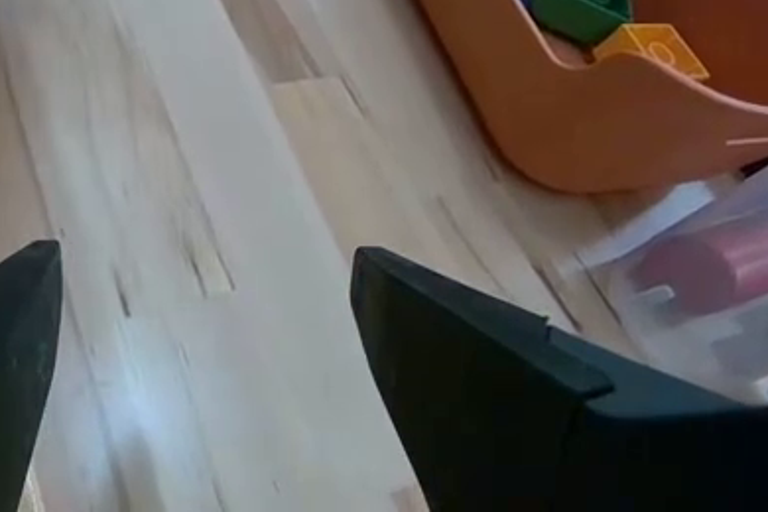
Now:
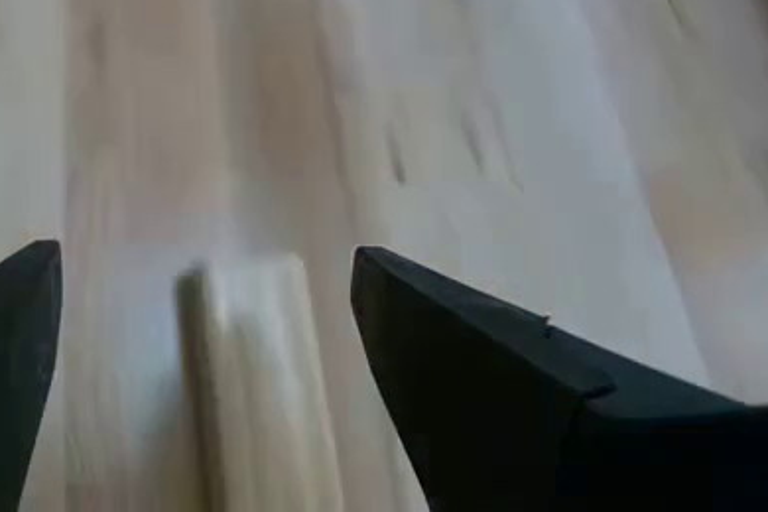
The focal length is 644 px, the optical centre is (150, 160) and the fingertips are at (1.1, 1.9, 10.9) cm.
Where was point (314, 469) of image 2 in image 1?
out of view
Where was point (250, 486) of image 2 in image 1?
out of view
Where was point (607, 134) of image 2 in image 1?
[311, 223]
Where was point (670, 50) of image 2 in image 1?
[353, 132]
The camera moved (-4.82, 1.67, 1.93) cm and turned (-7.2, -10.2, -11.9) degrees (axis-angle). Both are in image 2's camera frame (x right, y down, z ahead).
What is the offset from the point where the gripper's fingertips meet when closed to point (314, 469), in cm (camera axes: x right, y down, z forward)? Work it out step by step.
In image 1: out of view, so can't triangulate
Estimated depth ≈ 14.6 cm
Right of the camera = (x - centre x) × depth / focal length = (314 - 150) × 14.6 / 644 = 3.7 cm
Down from the camera = (y - centre y) × depth / focal length = (469 - 160) × 14.6 / 644 = 7.0 cm
From the fingertips = (right, down, depth) - fingertips = (3.7, 7.0, 14.6) - (1.1, 1.9, 10.9) = (2.6, 5.1, 3.7) cm
Is that point where the fingertips would close? no
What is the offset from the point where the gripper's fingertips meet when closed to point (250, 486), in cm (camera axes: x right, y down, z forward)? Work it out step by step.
In image 1: out of view, so can't triangulate
Estimated depth ≈ 14.2 cm
Right of the camera = (x - centre x) × depth / focal length = (250 - 150) × 14.2 / 644 = 2.2 cm
Down from the camera = (y - centre y) × depth / focal length = (486 - 160) × 14.2 / 644 = 7.2 cm
From the fingertips = (right, down, depth) - fingertips = (2.2, 7.2, 14.2) - (1.1, 1.9, 10.9) = (1.1, 5.3, 3.3) cm
Is that point where the fingertips would close? no
